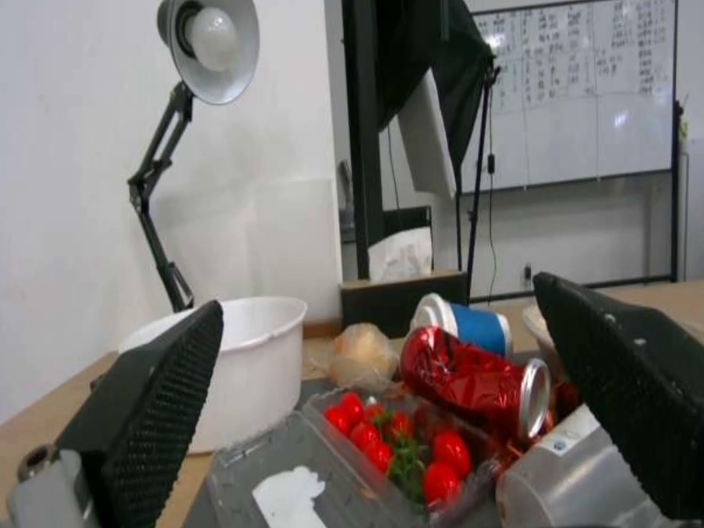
Q: Roughly how far is the spot at (453,54) from the spot at (657,56) in the actual scene? I need it in feet. Just the number.
A: 6.9
Q: Tell me how far into the scene the spot at (649,15) sits, measured from the camera. I need it in feet. Just the number.
A: 8.2
Q: What's the distance to the spot at (657,56) from the camera position? I need it in feet. Just the number.
A: 8.3
